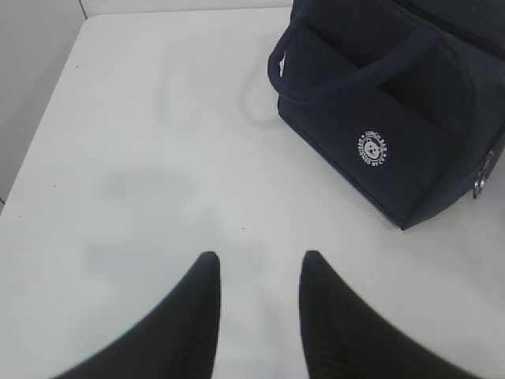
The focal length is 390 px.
Before grasping the bag at (394, 119), does the gripper need to go left? Return a boolean.
False
Report the distance the bag at (394, 119) lies ahead of the fingertips along the gripper's heading. I need it in millimetres.
230
